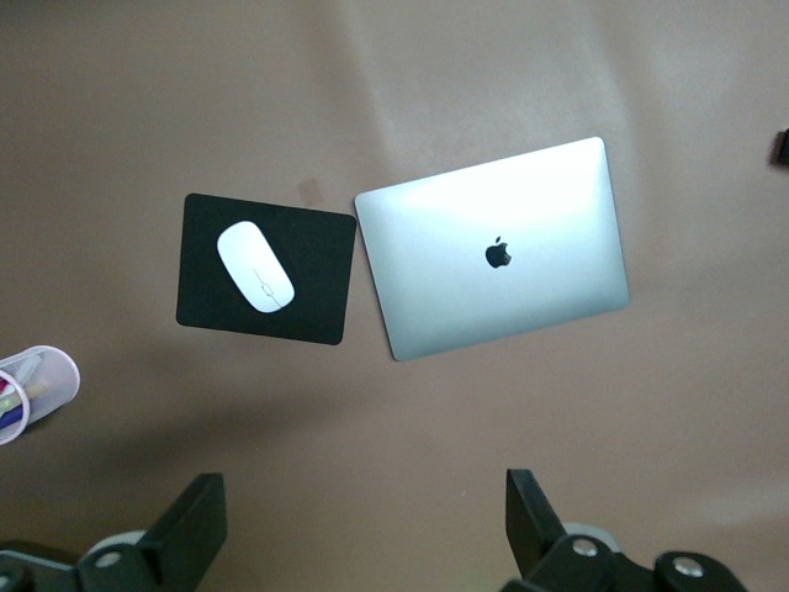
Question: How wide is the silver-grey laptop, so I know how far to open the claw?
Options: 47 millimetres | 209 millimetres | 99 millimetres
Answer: 209 millimetres

